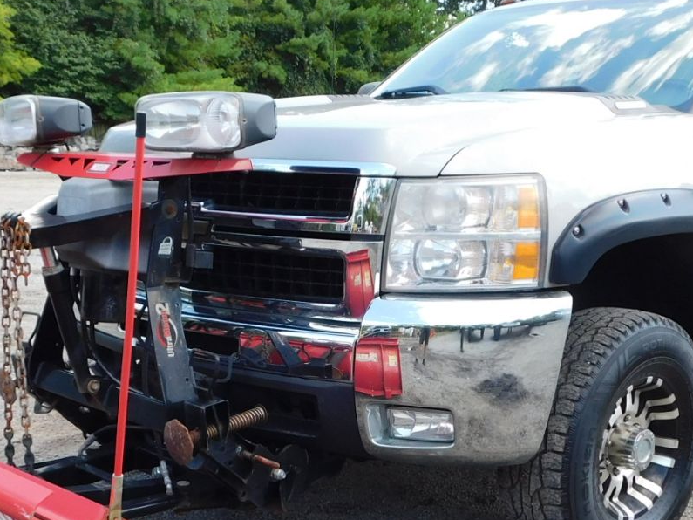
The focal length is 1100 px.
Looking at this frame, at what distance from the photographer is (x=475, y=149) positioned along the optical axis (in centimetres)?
315

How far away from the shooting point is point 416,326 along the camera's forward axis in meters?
2.99

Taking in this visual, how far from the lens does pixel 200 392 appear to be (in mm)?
3124

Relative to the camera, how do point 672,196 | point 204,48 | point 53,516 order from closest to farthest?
point 53,516
point 672,196
point 204,48

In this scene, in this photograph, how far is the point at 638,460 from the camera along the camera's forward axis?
11.8 feet

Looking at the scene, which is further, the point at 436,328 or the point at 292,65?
the point at 292,65

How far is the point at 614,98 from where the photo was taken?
3981 mm

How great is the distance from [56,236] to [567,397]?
1553mm

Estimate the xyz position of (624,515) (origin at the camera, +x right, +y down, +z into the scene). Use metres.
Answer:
(0.93, 0.85, 3.63)

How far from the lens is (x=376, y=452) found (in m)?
3.08

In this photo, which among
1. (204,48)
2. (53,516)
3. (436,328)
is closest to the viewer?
(53,516)

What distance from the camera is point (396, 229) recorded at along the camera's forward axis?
311 centimetres

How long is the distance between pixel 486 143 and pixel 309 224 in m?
0.55

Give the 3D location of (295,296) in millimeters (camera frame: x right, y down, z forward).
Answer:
(-153, 110, 3275)

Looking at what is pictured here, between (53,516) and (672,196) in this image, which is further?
(672,196)

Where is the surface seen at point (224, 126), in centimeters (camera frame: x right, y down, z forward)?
(-29, -31, 265)

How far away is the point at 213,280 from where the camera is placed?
3.49 meters

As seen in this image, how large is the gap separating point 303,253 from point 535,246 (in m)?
0.67

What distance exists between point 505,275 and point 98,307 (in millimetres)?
1276

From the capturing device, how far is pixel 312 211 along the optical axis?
3.25m

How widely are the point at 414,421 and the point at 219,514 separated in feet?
4.67

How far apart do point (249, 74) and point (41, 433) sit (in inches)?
1365

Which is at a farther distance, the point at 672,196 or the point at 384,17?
the point at 384,17
